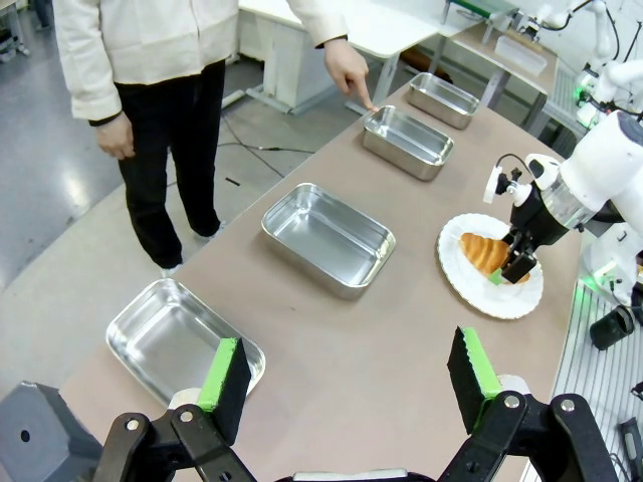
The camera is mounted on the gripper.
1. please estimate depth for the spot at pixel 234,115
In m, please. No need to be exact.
approx. 2.17 meters
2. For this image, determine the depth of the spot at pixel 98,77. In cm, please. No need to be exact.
approx. 56 centimeters
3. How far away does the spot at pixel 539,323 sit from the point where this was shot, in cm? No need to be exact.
approx. 56 centimeters
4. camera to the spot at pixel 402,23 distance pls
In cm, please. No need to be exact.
approx. 152 centimeters
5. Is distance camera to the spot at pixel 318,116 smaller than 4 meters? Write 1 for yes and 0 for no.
1
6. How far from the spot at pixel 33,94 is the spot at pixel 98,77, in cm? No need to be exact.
approx. 259 centimeters
